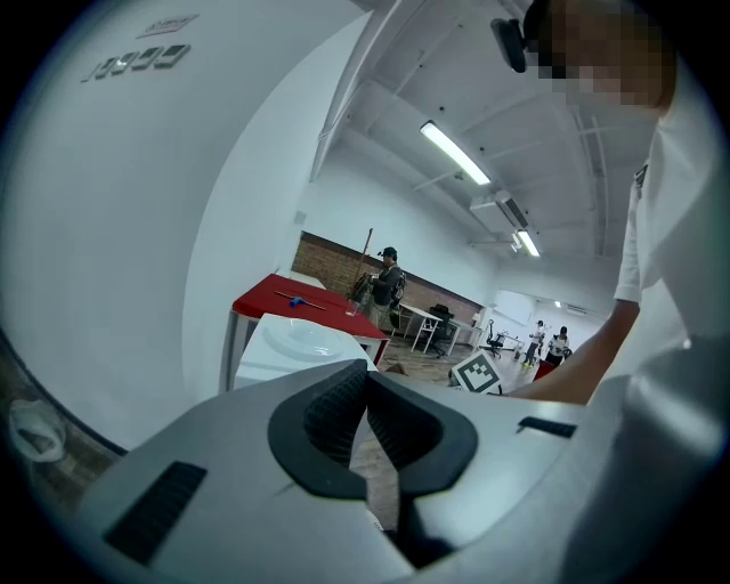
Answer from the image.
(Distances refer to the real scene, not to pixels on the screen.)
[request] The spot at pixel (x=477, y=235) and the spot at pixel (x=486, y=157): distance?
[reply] 2.41 m
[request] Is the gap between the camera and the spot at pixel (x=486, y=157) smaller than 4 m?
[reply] yes
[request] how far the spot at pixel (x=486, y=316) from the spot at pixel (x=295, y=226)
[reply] 5.33 m
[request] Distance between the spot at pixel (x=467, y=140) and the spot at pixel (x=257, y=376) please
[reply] 3.15 m
